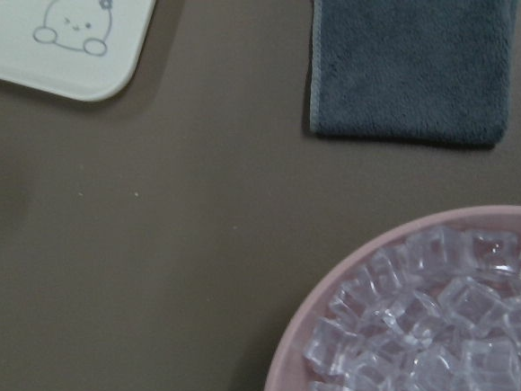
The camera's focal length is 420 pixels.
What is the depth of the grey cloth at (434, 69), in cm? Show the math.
Physical size ≈ 12.0 cm
Edge pixels: (312, 65), (508, 73)
Size in pixels = sqrt((508 - 312)^2 + (73 - 65)^2) = 196 px
Distance = focal length * physical size / size in pixels = 420 * 12.0 / 196 = 25.7 cm
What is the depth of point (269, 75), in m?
0.286
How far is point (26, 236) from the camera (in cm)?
30.4
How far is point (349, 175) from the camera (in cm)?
27.7
